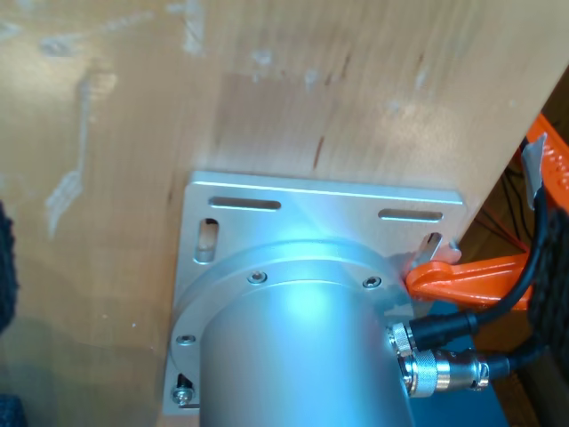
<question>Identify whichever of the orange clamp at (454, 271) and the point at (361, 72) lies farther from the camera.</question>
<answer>orange clamp at (454, 271)</answer>
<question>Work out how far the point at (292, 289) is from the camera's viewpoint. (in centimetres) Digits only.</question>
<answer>24.0</answer>
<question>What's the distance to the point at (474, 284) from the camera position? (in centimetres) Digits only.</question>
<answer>25.6</answer>
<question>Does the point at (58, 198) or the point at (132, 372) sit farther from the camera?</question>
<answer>point at (132, 372)</answer>
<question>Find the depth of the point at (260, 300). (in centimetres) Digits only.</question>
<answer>23.9</answer>
